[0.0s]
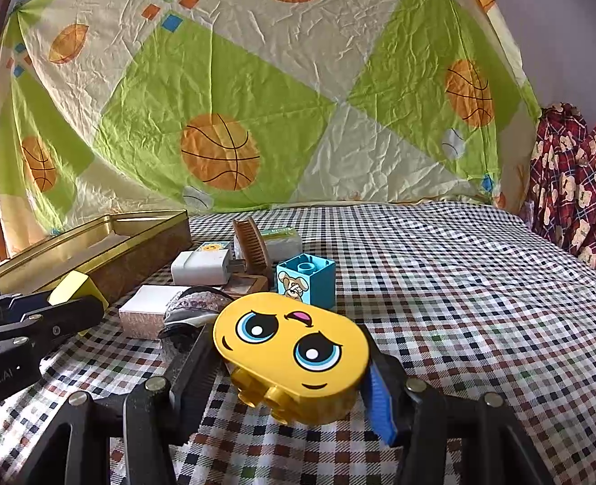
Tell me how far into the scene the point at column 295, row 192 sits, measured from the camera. 53.8 centimeters.
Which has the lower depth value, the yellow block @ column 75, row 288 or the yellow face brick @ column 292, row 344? The yellow face brick.
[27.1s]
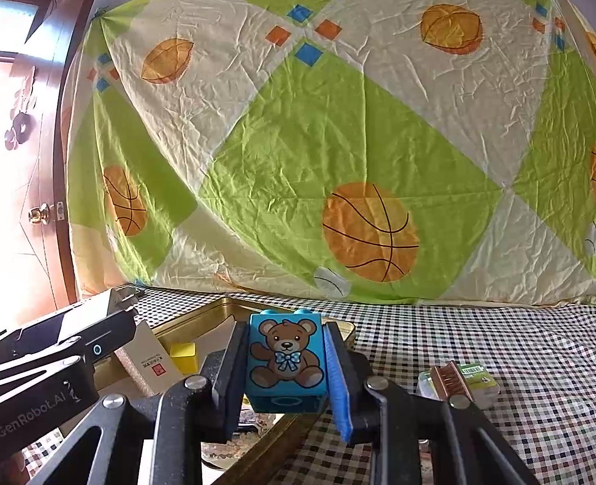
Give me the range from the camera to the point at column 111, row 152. 50.7 centimeters.
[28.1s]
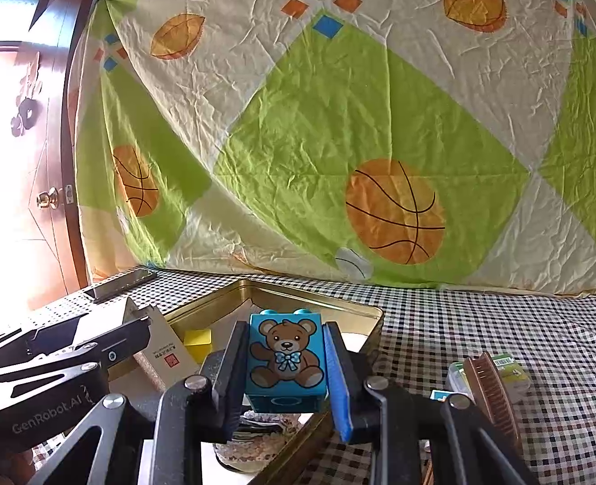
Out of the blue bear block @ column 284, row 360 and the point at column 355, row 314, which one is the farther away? The point at column 355, row 314.
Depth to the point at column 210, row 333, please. 26.9 centimeters.
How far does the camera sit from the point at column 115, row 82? 46.6 centimeters.
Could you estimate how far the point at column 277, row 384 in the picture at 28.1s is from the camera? 9.2 centimeters.
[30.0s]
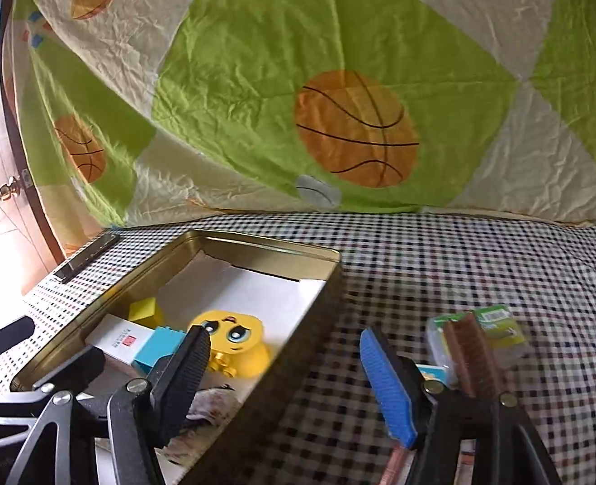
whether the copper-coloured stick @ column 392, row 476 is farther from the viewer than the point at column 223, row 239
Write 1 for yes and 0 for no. 0
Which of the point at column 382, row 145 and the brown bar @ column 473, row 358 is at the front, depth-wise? The brown bar @ column 473, row 358.
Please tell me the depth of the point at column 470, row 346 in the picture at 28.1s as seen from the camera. 26.5 centimeters.
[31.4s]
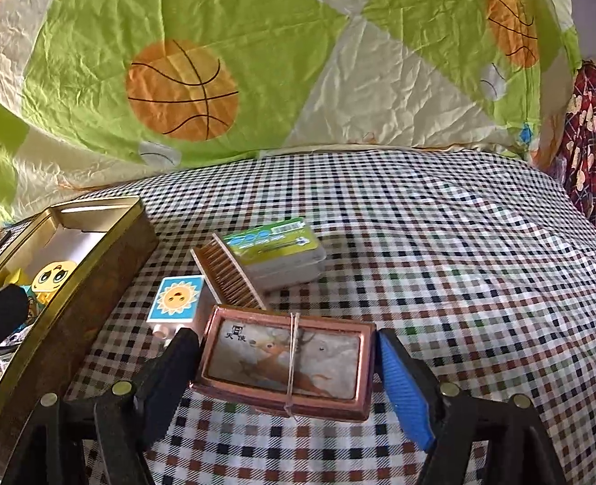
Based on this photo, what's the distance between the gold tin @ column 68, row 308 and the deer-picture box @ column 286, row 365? 15.8 centimeters.
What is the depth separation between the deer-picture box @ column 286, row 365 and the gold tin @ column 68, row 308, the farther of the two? 4.0 centimeters.
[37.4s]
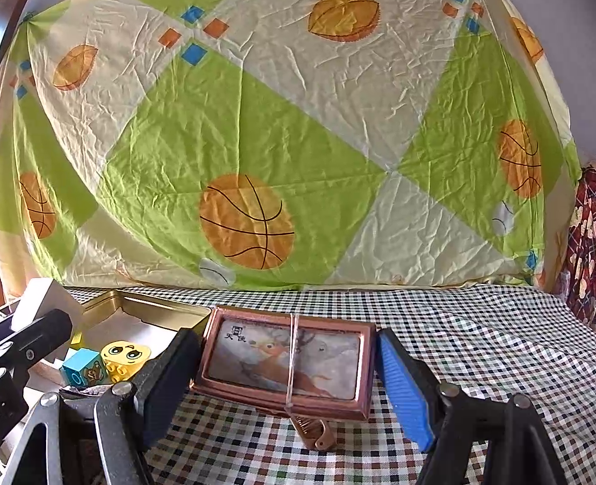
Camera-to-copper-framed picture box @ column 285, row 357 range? 10.1 centimeters.
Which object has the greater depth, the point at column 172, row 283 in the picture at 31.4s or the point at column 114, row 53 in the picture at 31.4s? The point at column 114, row 53 in the picture at 31.4s.
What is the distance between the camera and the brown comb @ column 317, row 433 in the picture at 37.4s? 16.8 centimeters.
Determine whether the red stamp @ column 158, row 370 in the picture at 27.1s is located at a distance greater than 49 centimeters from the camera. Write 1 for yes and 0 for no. 0
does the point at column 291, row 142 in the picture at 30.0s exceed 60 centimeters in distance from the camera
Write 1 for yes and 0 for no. 0
